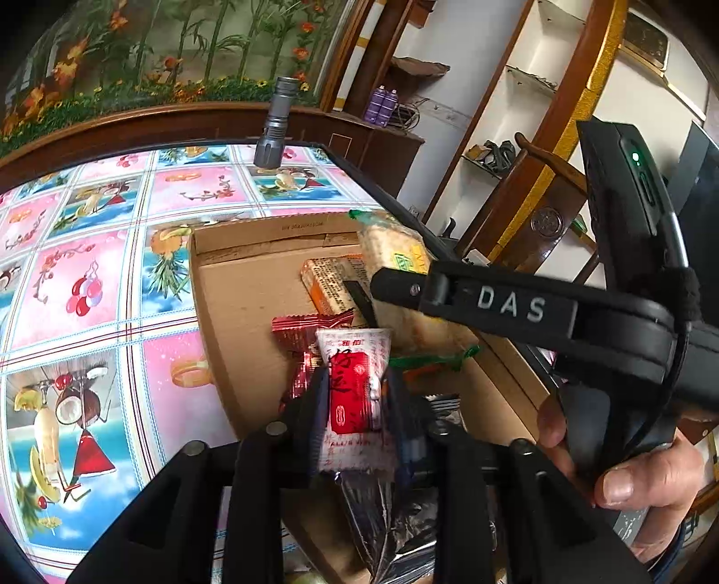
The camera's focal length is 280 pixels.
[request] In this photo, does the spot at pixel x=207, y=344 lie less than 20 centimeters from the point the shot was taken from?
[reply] yes
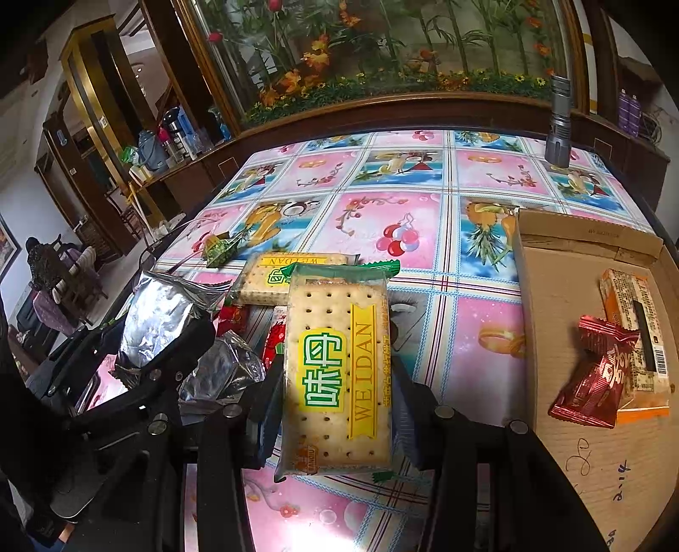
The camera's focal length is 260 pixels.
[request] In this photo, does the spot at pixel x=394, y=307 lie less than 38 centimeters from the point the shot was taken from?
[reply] yes
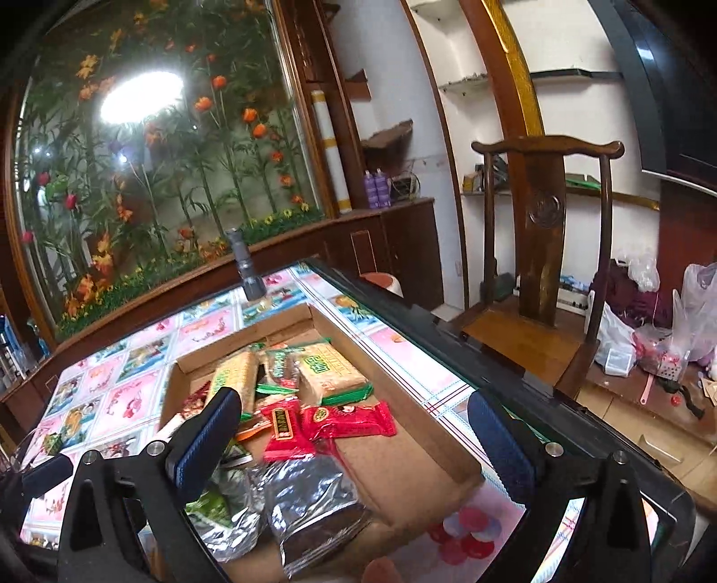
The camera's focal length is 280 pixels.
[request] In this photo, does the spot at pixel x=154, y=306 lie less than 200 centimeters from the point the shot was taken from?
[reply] yes
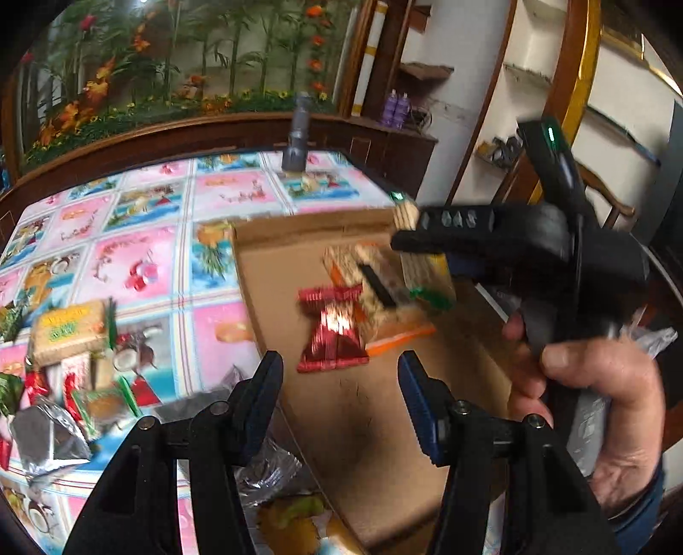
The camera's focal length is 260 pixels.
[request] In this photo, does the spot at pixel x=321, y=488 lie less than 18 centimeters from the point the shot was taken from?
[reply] yes
